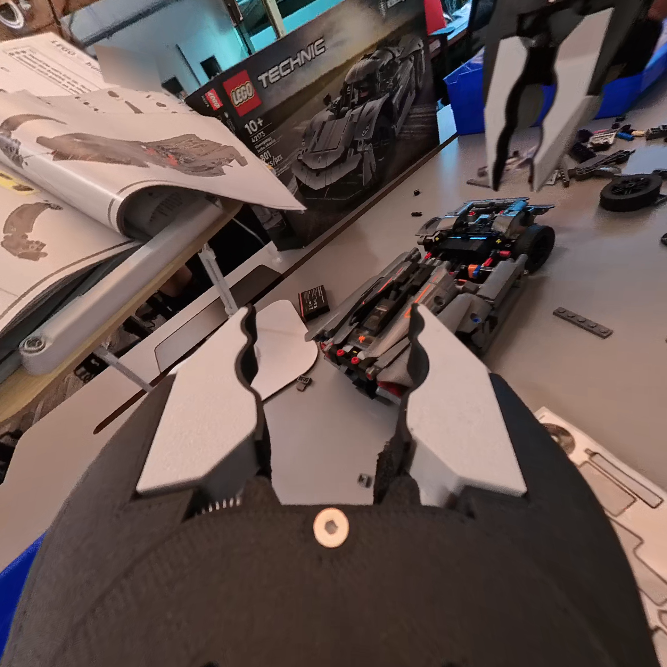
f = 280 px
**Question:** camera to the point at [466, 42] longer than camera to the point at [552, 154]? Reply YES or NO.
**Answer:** YES

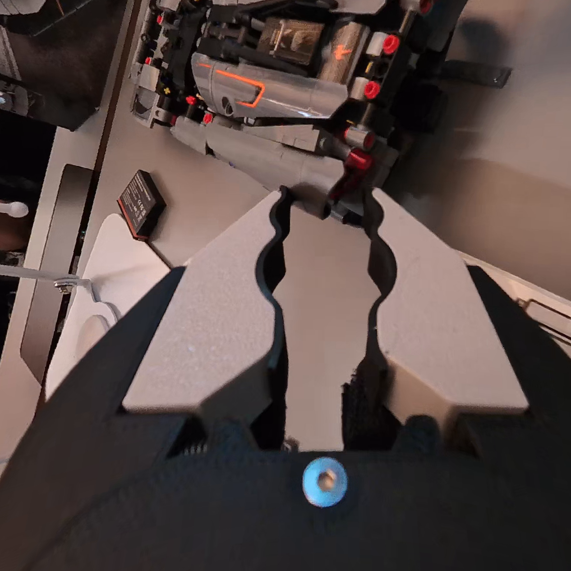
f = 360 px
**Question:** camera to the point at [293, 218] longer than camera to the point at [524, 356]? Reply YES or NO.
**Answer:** YES

